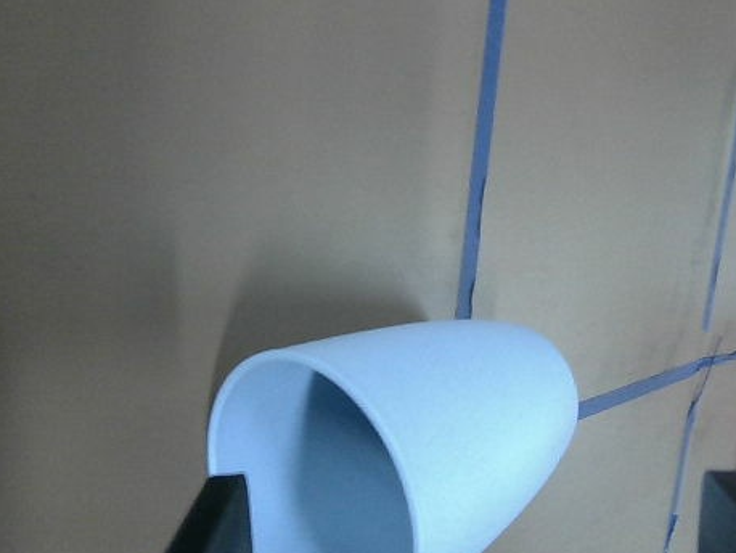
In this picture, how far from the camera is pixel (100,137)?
around 19.3 centimeters
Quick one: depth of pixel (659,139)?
around 38.2 centimeters
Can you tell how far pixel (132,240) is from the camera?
around 20.3 centimeters
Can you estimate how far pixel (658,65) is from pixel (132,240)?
around 28.0 centimeters
